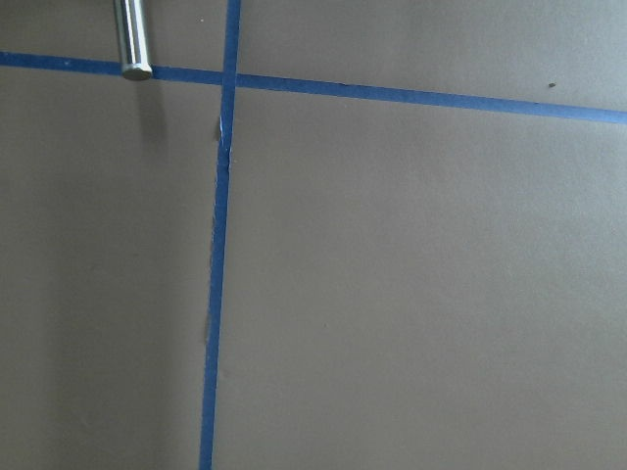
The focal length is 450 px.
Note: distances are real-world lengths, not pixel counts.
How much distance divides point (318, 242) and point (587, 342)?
246 mm

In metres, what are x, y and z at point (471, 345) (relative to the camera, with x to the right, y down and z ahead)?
(0.130, 0.092, 0.375)

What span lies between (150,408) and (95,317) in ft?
0.271

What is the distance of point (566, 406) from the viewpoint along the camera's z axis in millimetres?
387

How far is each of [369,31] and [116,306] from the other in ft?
0.946

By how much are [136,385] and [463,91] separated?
0.346 meters

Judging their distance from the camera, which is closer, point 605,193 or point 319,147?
point 319,147

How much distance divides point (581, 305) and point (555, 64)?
0.664 feet

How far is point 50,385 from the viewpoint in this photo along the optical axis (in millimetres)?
343

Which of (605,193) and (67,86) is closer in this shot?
(67,86)

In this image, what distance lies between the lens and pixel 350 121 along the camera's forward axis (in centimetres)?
35.5

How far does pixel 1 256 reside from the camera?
33.5cm

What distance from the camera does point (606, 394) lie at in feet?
1.278

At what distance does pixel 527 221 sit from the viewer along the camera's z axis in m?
0.374

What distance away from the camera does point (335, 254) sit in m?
0.359

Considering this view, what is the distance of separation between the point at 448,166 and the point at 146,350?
277 millimetres

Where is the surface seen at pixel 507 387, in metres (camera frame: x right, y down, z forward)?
(0.162, 0.129, 0.380)

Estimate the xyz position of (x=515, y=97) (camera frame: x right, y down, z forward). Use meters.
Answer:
(0.163, -0.110, 0.367)

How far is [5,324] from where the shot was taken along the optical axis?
33.8 cm

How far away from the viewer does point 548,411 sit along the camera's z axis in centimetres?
38.5

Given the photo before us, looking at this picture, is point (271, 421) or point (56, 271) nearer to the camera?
point (56, 271)
